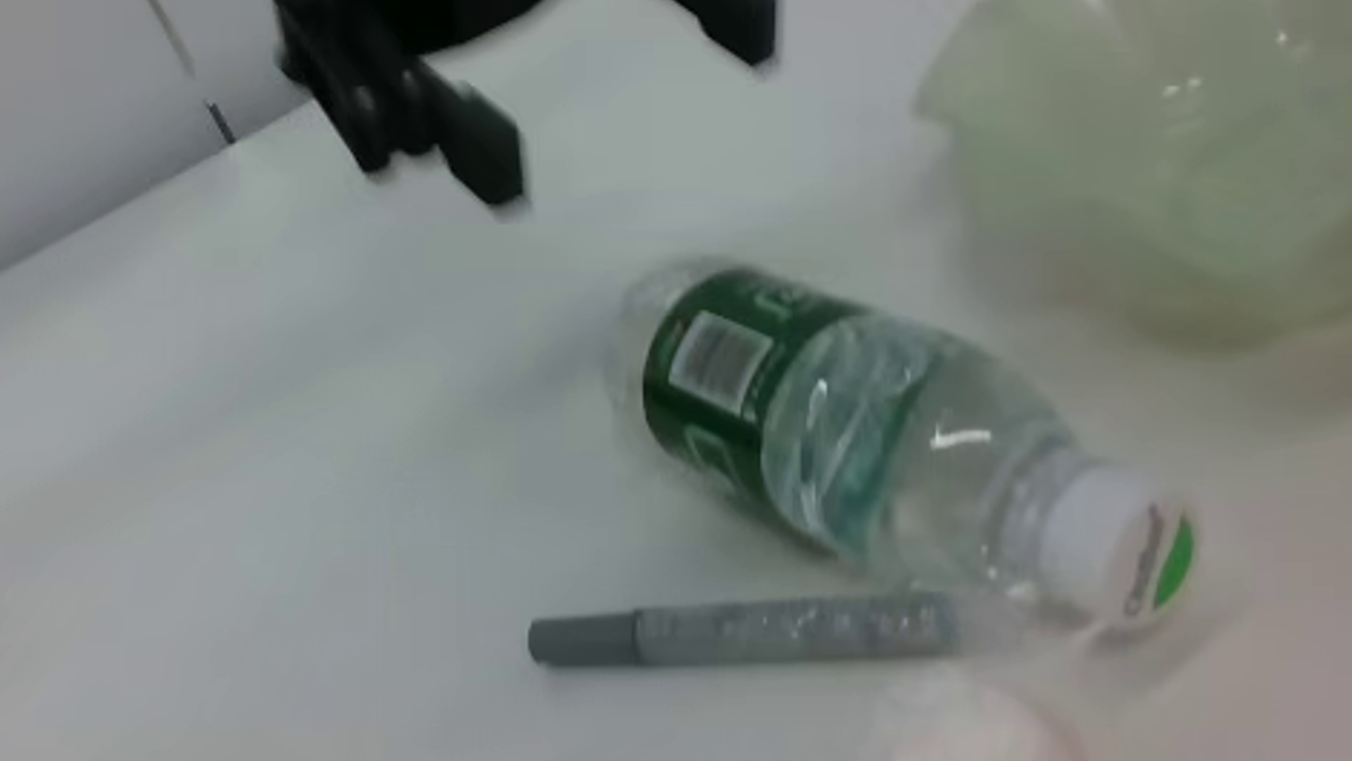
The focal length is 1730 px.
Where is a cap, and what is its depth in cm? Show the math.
Position in the image: (1112, 532)
Edges: (1048, 512), (1184, 580)
Apparent span = sqrt((1184 - 1048)^2 + (580 - 512)^2) = 152 px
Real span: about 3.1 cm
Distance from the camera = focal length * real span / apparent span = 1730 * 3.1 / 152 = 35.3 cm
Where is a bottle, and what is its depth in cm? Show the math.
Position in the image: (856, 423)
Edges: (844, 563), (955, 340)
Apparent span = sqrt((955 - 844)^2 + (563 - 340)^2) = 249 px
Real span: about 6.1 cm
Distance from the camera = focal length * real span / apparent span = 1730 * 6.1 / 249 = 42.4 cm
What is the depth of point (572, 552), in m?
0.503
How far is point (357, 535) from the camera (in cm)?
55.4
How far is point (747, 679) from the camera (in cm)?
43.2
